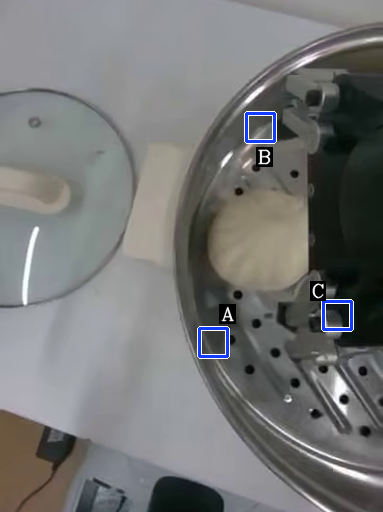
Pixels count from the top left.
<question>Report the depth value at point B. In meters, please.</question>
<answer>0.246 meters</answer>
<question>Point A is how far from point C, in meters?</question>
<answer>0.130 meters</answer>
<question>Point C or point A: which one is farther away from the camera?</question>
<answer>point A</answer>
